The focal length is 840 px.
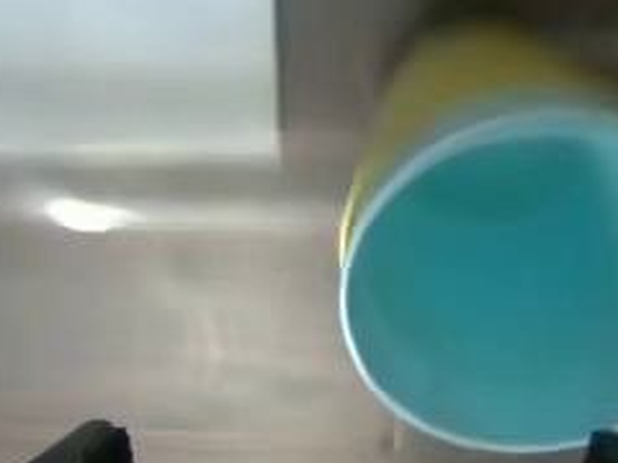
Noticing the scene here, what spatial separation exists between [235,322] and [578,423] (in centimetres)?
15.4

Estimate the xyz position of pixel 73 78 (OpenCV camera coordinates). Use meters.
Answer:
(-0.073, -0.048, 0.261)

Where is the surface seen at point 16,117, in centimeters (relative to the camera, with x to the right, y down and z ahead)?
(-9.3, -3.7, 26.8)

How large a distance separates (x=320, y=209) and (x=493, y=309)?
0.085 metres

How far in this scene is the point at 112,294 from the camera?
0.983 ft

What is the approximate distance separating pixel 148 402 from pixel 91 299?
4.9 centimetres

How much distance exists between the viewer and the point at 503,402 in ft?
0.595

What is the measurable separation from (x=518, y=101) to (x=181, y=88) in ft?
0.438

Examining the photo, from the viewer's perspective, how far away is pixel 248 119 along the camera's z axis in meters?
0.265

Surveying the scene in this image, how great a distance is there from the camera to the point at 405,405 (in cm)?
16.8

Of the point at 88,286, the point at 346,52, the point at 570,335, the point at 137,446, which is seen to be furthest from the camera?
the point at 137,446

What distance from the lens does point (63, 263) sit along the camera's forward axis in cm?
29.4

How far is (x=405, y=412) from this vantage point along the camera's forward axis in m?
0.166

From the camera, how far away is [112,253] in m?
0.291

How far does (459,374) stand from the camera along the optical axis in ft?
0.615

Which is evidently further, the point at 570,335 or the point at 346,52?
the point at 346,52

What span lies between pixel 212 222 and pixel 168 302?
0.037 meters

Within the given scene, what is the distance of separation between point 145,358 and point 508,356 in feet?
0.524

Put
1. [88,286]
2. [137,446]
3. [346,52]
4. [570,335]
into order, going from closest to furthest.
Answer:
[570,335], [346,52], [88,286], [137,446]

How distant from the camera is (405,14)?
247 mm

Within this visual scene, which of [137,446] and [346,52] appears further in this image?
[137,446]

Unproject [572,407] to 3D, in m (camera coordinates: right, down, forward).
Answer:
(0.056, 0.037, 0.177)

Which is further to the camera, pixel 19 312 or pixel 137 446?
pixel 137 446
